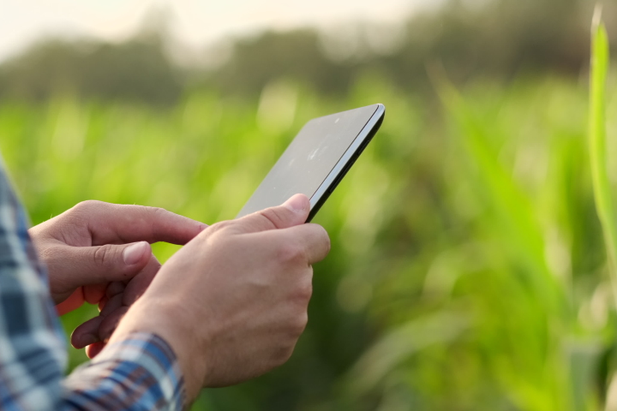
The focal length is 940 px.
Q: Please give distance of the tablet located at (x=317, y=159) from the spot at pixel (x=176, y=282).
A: 17.6 cm
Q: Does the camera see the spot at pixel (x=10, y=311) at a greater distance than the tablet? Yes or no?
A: no
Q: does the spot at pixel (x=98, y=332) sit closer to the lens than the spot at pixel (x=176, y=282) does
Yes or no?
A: no
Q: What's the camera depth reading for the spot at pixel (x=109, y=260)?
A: 59.9 cm
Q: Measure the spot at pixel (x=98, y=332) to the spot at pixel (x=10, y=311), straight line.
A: 19.3 cm
